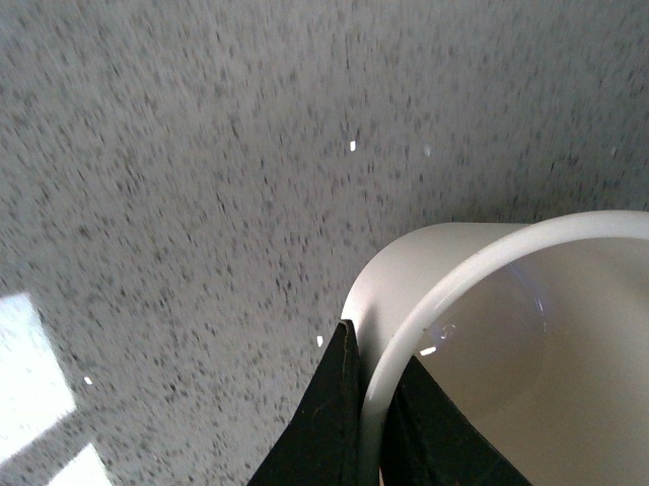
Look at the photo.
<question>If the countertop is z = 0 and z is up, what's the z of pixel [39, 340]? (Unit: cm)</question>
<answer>0.0 centimeters</answer>
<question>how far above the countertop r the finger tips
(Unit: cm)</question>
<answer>7.6 centimeters</answer>
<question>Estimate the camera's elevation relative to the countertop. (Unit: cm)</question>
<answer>17.7 centimeters</answer>
